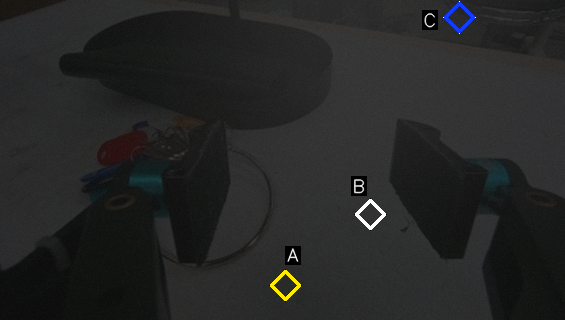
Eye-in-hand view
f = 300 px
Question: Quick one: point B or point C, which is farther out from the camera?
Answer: point C

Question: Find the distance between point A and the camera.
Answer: 165 mm

